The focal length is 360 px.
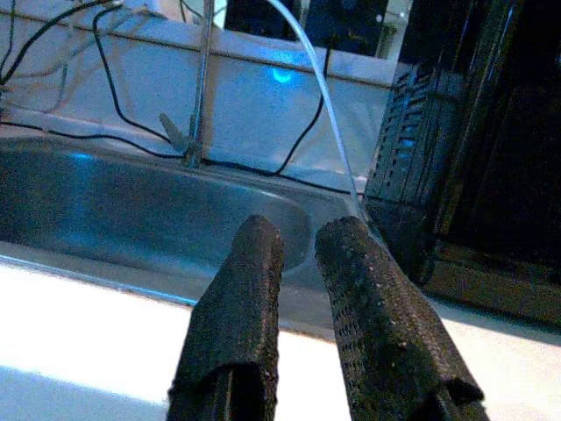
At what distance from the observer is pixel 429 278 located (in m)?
0.25

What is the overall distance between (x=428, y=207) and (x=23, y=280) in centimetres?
26.2

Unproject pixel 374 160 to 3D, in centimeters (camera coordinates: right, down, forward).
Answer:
(13.2, -6.4, 48.7)

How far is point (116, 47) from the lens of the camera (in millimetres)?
600

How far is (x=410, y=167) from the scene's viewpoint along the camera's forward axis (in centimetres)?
32.1

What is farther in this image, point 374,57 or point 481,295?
point 374,57

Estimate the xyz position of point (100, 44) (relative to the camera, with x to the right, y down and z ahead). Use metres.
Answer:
(-0.310, -0.280, 0.597)

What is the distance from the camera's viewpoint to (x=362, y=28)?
0.58 m

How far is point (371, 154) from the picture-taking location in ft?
2.01

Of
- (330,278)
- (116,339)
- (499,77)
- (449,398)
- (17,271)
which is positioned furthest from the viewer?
(499,77)

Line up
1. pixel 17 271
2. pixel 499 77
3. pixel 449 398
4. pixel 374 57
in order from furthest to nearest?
pixel 374 57 → pixel 499 77 → pixel 17 271 → pixel 449 398

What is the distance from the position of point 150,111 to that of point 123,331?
1.777 ft

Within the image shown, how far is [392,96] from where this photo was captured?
1.490ft

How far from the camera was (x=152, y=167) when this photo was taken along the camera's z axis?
1.872 feet

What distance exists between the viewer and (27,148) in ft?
1.74

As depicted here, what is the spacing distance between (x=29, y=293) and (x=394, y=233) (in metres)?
0.28

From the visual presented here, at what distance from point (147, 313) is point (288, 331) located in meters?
0.07

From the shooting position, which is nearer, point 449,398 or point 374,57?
point 449,398

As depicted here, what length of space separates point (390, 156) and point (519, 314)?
21.5 centimetres

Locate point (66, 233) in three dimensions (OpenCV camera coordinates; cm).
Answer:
(-35.3, 4.4, 57.2)

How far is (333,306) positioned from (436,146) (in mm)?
222

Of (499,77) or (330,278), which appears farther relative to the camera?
(499,77)

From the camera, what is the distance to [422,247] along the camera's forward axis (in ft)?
0.84
